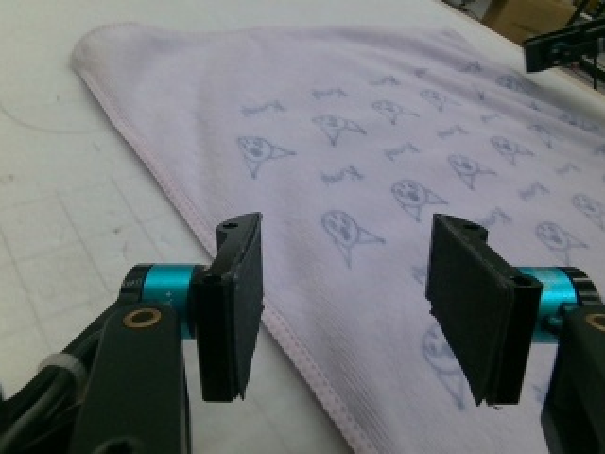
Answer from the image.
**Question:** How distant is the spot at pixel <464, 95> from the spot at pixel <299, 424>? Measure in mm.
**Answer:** About 281 millimetres.

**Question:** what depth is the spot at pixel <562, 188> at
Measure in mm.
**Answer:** Roughly 254 millimetres.

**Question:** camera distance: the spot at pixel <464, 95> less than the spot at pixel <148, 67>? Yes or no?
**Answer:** No.

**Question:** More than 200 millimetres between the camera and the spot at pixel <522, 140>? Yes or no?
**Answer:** Yes.

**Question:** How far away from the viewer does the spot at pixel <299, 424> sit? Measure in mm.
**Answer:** 116 millimetres from the camera.

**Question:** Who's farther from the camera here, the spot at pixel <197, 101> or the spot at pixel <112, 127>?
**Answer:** I think the spot at pixel <197, 101>.

